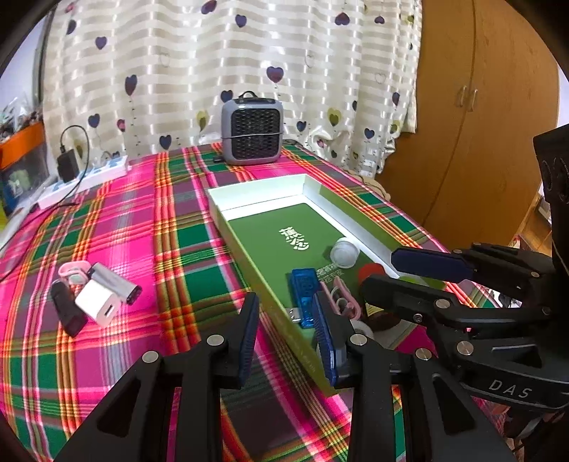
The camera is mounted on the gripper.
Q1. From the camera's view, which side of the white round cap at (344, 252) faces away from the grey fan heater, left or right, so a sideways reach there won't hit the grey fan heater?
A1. Right.

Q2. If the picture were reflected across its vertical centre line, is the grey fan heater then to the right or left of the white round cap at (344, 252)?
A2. Right.

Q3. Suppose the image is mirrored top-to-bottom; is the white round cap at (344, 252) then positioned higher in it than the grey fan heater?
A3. Yes.

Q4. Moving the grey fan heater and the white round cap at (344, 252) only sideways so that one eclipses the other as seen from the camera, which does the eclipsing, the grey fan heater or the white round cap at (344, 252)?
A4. The white round cap.

